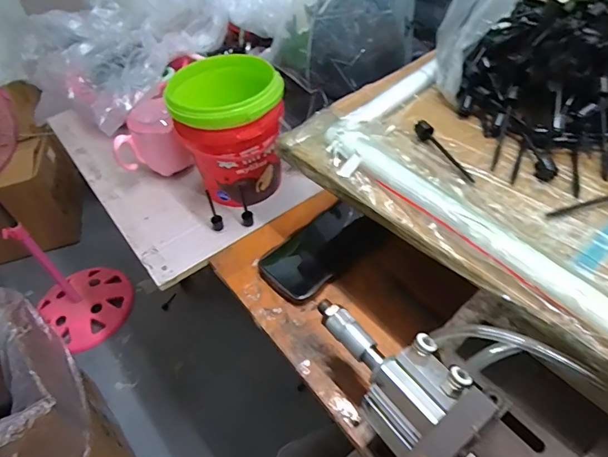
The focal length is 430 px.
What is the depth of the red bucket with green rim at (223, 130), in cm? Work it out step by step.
Edges: (231, 53), (232, 207)
Actual size ≈ 19.7 cm
Apparent size = √((232 - 231)² + (207 - 53)²) = 154 px
Distance = focal length · actual size / apparent size = 430 · 19.7 / 154 = 55.0 cm
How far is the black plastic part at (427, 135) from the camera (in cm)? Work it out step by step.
Edges: (415, 123), (474, 182)
Actual size ≈ 7.5 cm
Apparent size = √((474 - 415)² + (182 - 123)²) = 83 px
Distance = focal length · actual size / apparent size = 430 · 7.5 / 83 = 38.9 cm
